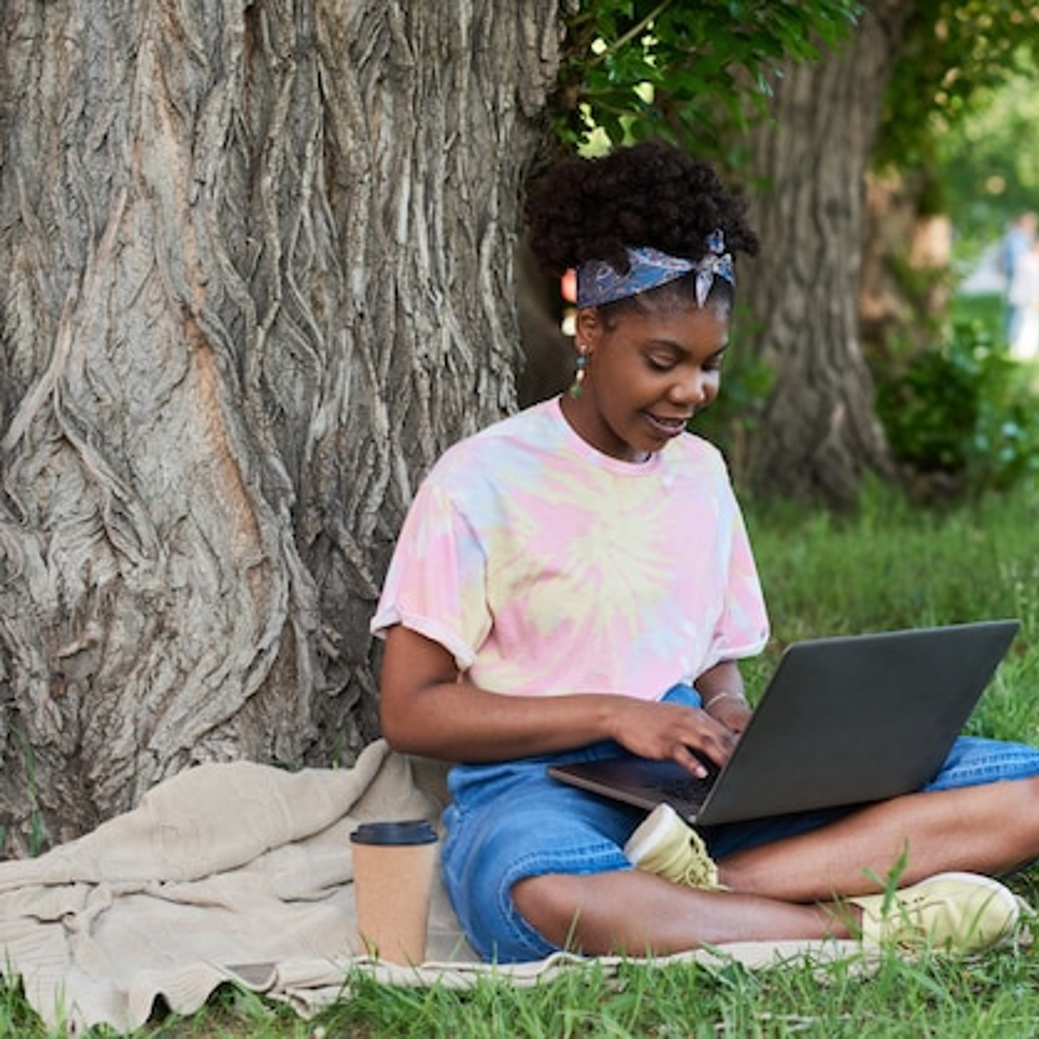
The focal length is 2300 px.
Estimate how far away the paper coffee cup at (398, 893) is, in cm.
360.0
